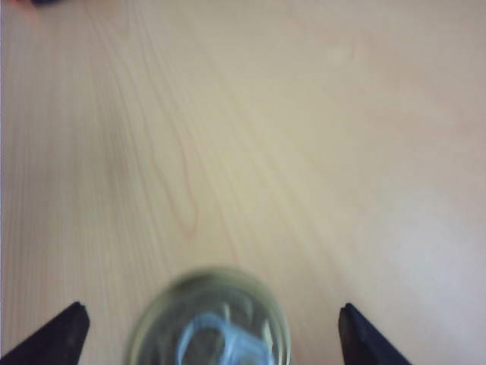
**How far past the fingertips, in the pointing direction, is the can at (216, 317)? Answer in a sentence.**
Along the tool axis, the can at (216, 317) sits beyond the tool tip by 6 centimetres.

